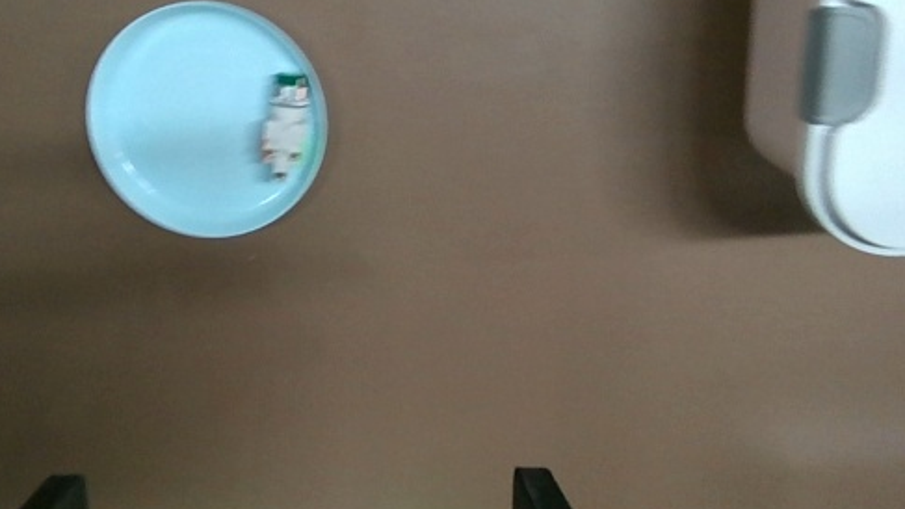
When the box @ (x=870, y=62) is moved to the light blue plate @ (x=181, y=147), does it go right or left in the photo? left
From the camera's point of view, does the box @ (x=870, y=62) need to move closer or farther to get to the light blue plate @ (x=181, y=147)? farther
If someone slid the box @ (x=870, y=62) over to the light blue plate @ (x=181, y=147), would it travel up or down in the frame? down
